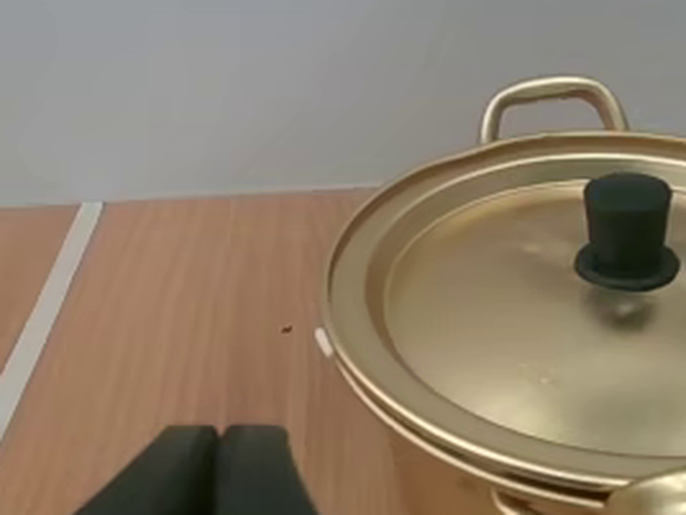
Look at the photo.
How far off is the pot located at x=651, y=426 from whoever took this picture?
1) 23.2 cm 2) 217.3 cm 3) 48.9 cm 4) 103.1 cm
1) 23.2 cm

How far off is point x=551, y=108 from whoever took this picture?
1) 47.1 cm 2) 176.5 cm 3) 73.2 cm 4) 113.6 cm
1) 47.1 cm

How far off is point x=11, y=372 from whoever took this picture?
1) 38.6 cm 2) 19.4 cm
1) 38.6 cm

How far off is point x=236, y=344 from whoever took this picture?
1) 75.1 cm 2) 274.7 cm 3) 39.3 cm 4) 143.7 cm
3) 39.3 cm

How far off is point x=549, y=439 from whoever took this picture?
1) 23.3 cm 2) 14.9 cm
1) 23.3 cm

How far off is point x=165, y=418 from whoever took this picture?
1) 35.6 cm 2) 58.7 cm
1) 35.6 cm

